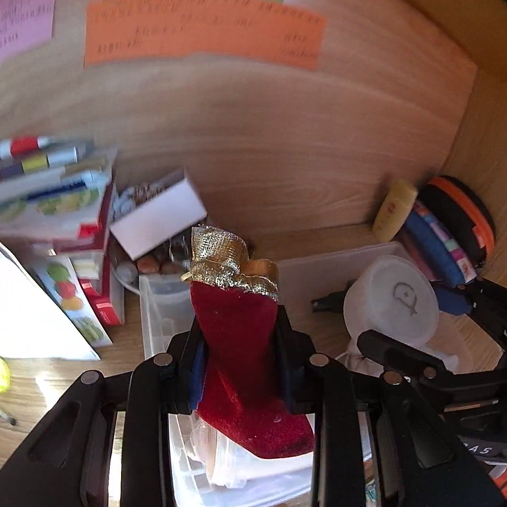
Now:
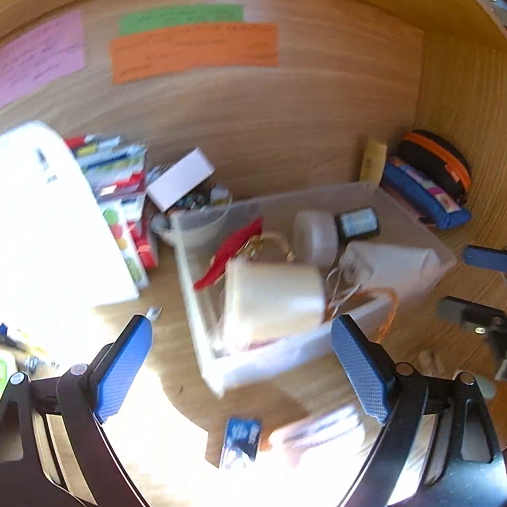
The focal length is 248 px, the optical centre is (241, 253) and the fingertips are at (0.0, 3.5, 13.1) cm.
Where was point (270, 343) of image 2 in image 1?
[253, 484]
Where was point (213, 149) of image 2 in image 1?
[211, 170]
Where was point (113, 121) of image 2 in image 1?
[79, 118]
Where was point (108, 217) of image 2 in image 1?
[55, 273]
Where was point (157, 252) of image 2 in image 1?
[123, 307]
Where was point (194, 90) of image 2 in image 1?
[196, 86]
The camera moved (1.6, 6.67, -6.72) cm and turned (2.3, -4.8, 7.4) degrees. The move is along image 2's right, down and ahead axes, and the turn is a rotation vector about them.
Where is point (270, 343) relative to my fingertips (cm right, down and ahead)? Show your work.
In image 1: (253, 484)
Lens distortion: too large to triangulate
Depth by eye ≈ 14.6 cm
Right of the camera ≈ 1.8 cm
Down from the camera ≈ 5.6 cm
Offset = (right, down, depth) − fingertips = (1.8, 5.6, 14.6) − (0.0, 3.5, 13.1) = (1.8, 2.1, 1.5) cm
Between the fingers? no
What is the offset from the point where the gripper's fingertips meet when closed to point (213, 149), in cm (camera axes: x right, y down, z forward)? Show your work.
In image 1: (211, 170)
Lens distortion: too large to triangulate
Depth by eye ≈ 29.8 cm
Right of the camera ≈ -3.6 cm
Down from the camera ≈ -13.3 cm
Offset = (right, down, depth) − fingertips = (-3.6, -13.3, 29.8) − (0.0, 3.5, 13.1) = (-3.6, -16.8, 16.7) cm
Between the fingers? no
